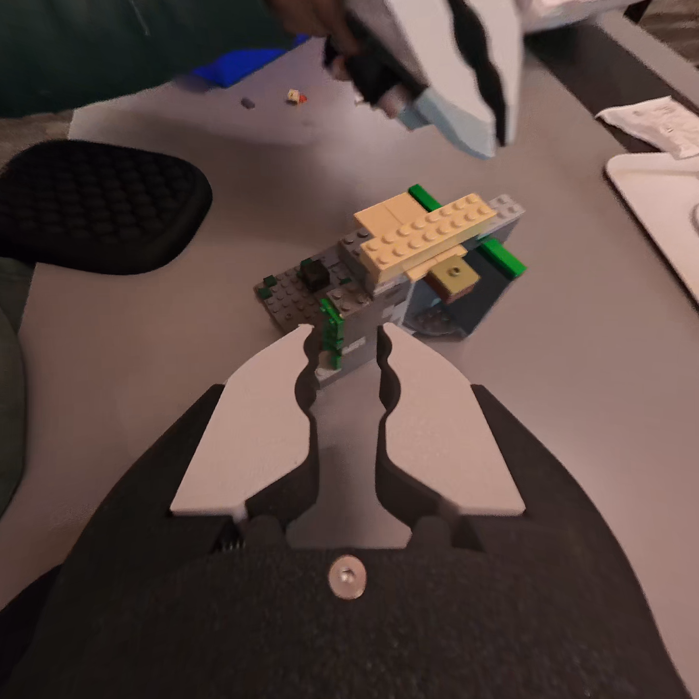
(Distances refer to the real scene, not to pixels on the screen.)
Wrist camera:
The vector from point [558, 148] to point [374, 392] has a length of 33.5 centimeters.
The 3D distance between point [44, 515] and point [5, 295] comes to 16.6 centimeters.
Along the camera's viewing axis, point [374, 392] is 21.1 centimeters out.
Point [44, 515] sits 17.3 centimeters from the camera.
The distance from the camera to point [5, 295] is 23.4 centimeters.
